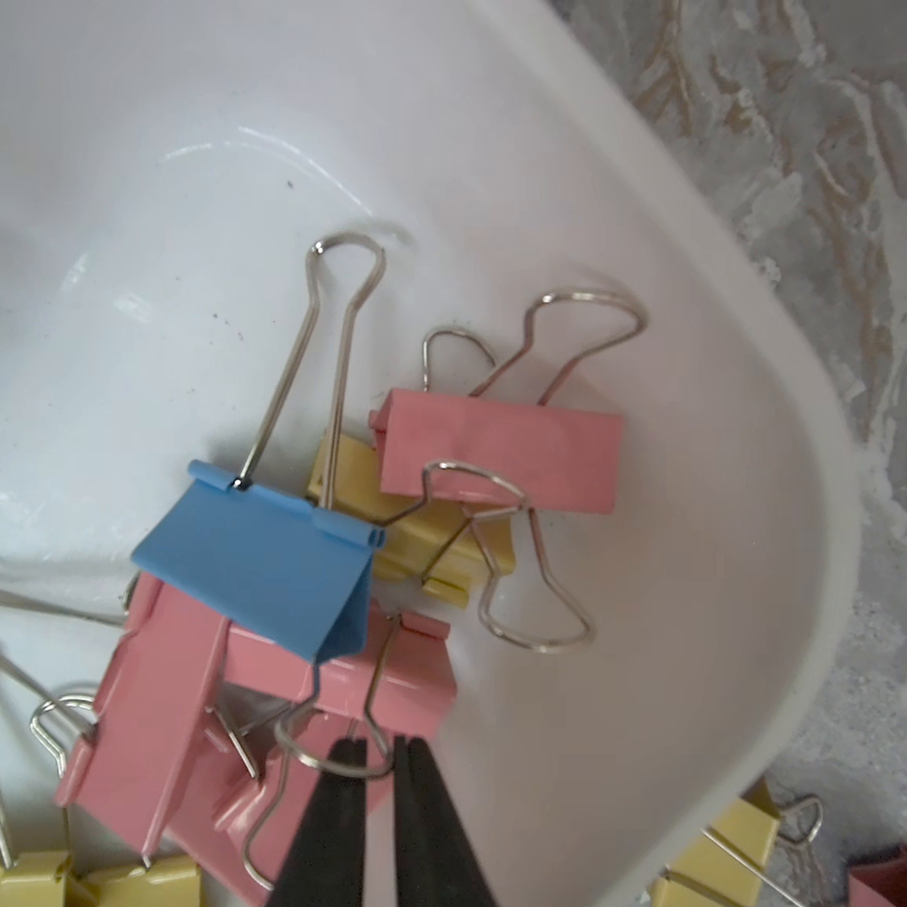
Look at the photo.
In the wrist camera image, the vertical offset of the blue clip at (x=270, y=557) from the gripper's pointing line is 0.024m up.
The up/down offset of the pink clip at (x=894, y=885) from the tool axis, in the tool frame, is 0.121m down.
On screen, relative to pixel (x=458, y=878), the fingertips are higher.
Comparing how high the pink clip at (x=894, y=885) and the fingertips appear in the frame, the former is lower.
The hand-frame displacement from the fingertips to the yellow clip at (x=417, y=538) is 0.006m right, 0.023m up and 0.034m forward.
